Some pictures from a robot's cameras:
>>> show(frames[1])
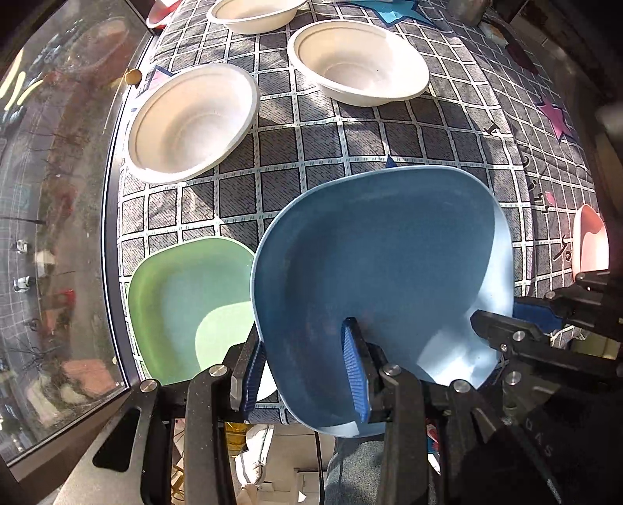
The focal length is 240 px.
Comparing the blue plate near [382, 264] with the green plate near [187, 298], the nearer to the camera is the blue plate.
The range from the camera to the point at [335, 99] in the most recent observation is 0.185 metres.
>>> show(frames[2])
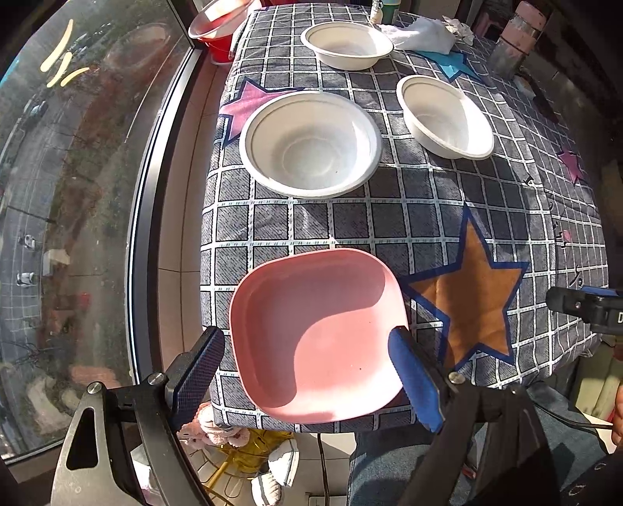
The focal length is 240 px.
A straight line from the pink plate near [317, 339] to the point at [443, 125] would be 0.304 metres long.
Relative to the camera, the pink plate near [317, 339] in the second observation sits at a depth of 0.204 metres.
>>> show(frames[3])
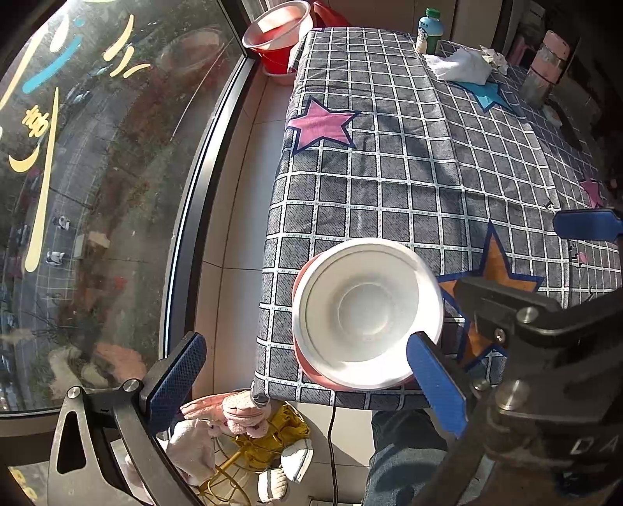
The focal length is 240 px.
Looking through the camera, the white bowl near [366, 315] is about 0.219 metres away.
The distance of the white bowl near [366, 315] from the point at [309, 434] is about 0.702 metres.
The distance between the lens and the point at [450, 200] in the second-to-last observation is 0.226 metres.
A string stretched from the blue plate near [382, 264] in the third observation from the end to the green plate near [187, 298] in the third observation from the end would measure 0.165 metres.
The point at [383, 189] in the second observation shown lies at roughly 0.233 metres from the camera.
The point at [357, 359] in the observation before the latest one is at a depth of 0.198 metres.
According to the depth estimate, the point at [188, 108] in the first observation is 0.188 metres from the camera.
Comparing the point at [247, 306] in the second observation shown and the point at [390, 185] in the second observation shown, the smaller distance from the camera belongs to the point at [247, 306] in the second observation shown.
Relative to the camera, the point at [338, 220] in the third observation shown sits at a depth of 0.261 metres.
